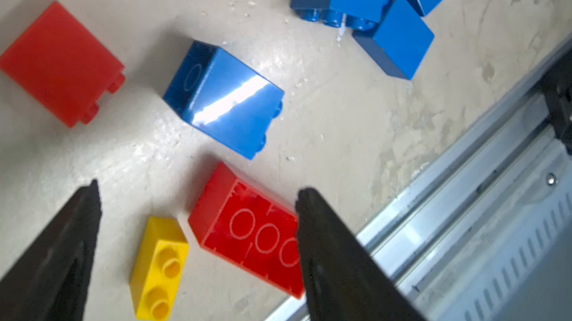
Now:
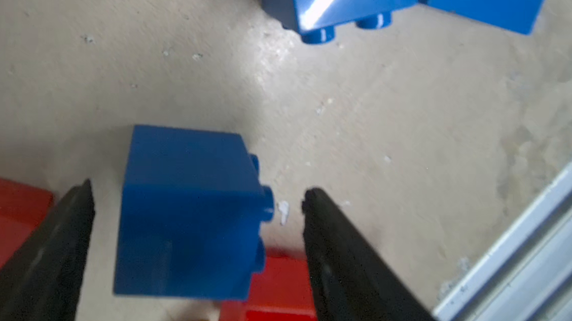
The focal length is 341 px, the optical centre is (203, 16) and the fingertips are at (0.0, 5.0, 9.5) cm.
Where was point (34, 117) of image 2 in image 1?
[136, 2]
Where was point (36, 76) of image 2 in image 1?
out of view
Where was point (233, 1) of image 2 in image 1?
out of view
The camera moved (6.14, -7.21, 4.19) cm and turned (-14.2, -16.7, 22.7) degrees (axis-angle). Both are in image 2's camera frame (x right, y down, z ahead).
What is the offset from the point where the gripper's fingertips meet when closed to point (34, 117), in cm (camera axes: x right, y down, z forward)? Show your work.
Same point in image 1: (136, 2)
Lens distortion: small
Without the rotation = (136, 2) rotated by (14.2, 16.7, -22.7) degrees = (216, -74)
Shift in y = -74 − 117 = -191 px
Pixels from centre = -74 − 16 = -90 px
Depth = (focal length × move down − pixels from centre × move ahead) / shift = (341 × (-7.21) − (-90) × 4.19) / (-191) = (-2458.61 − (-377.1)) / (-191) = -2081.51 / (-191) = 10.9 cm
Right of the camera ≈ -5.4 cm
Down from the camera ≈ 3.0 cm
Offset = (right, down, depth) − fingertips = (-5.4, 3.0, 10.9) − (0.0, 5.0, 9.5) = (-5.4, -2.0, 1.4) cm
Between the fingers? no
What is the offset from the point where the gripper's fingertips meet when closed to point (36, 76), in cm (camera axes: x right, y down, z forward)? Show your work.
Same point in image 1: out of view, so can't triangulate
Depth by eye ≈ 11.0 cm
Right of the camera = (x − centre x) × depth / focal length = (36 − 203) × 11.0 / 341 = -5.4 cm
Down from the camera = (y − centre y) × depth / focal length = (76 − 16) × 11.0 / 341 = 1.9 cm
Offset = (right, down, depth) − fingertips = (-5.4, 1.9, 11.0) − (0.0, 5.0, 9.5) = (-5.4, -3.1, 1.5) cm
Between the fingers? no
